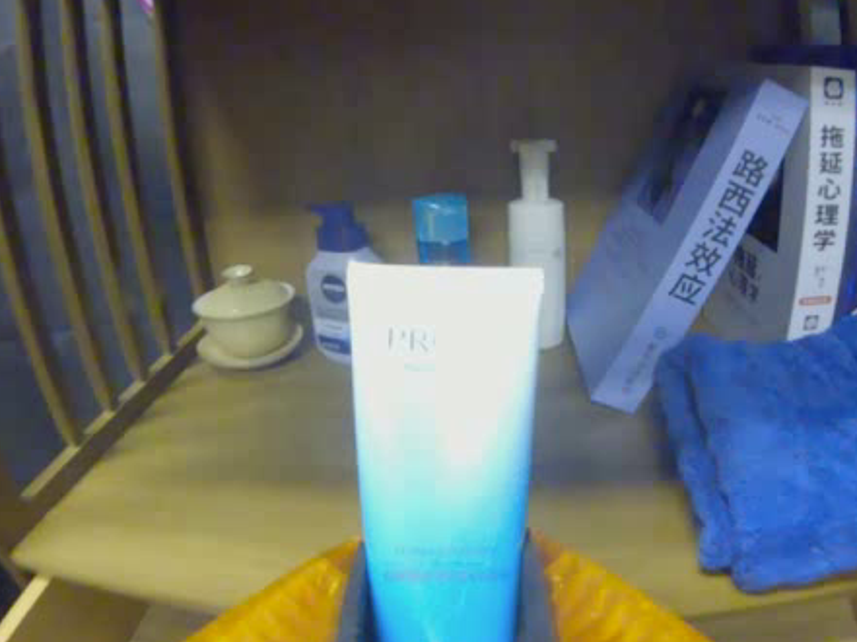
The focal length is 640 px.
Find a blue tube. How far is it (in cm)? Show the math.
Position in the image: (440, 320)
Edge pixels: (362, 496), (525, 502)
Span in the image = sqrt((525 - 362)^2 + (502 - 496)^2) = 163 px
True span ≈ 3.4 cm
Distance = focal length * true span / span in the image = 640 * 3.4 / 163 = 13.3 cm
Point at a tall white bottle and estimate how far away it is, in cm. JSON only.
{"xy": [535, 216], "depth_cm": 44.7}
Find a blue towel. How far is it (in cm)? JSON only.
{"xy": [846, 469], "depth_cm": 24.1}
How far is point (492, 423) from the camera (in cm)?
12.3
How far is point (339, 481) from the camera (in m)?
0.344
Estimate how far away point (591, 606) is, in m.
0.108
